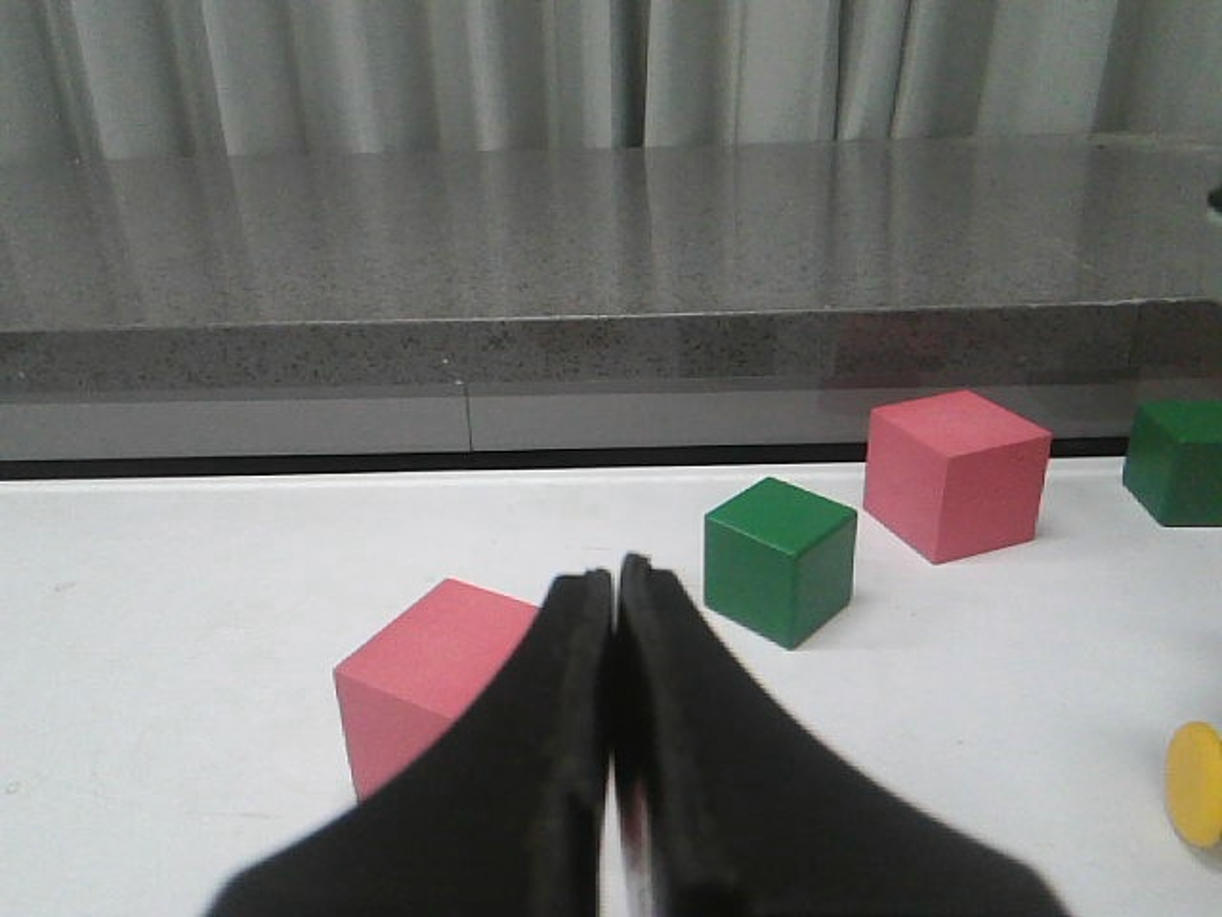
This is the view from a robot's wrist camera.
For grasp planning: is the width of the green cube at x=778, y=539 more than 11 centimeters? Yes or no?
no
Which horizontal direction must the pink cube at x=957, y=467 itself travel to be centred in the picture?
left
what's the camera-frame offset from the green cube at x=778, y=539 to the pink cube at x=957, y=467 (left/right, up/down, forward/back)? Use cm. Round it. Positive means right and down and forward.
9, -3, 5
